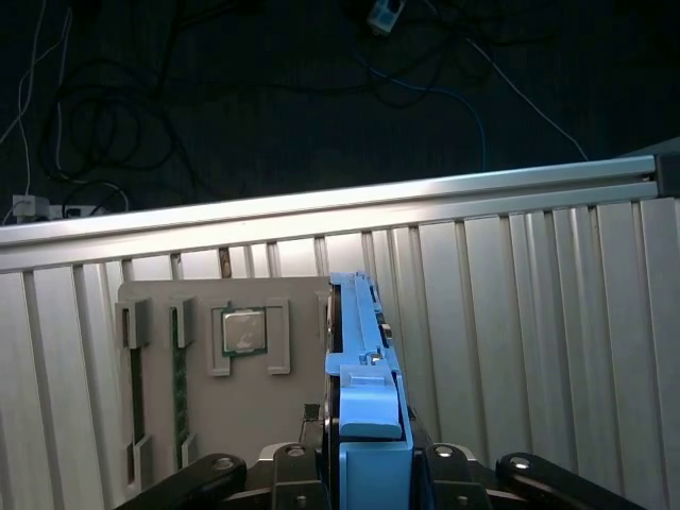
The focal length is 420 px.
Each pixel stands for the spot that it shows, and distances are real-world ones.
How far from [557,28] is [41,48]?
4.934ft

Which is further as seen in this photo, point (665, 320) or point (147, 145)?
point (147, 145)

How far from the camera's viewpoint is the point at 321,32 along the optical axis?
1202 mm

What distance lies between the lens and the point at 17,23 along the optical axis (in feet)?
3.826

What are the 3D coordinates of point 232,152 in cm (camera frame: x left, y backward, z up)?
(30.9, -119.7, 30.9)

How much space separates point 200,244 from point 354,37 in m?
1.082

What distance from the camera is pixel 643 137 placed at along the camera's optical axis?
4.245ft

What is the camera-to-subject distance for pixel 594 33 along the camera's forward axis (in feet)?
4.160

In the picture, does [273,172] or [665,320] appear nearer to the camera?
[665,320]

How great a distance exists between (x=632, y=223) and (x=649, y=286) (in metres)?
0.058

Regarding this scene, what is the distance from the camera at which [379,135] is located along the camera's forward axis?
1.227 meters

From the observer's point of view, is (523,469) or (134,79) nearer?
(523,469)

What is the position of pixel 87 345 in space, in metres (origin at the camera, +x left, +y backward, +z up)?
(0.208, -0.343, -0.070)

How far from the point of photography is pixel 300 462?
4.05 inches

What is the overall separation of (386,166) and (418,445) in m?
1.167

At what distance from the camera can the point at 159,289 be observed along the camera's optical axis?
1.114 feet

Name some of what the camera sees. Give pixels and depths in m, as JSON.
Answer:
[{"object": "ribbed table", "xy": [531, 320], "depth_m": 0.365}, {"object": "disk", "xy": [366, 360], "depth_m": 0.145}]

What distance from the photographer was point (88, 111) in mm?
1176
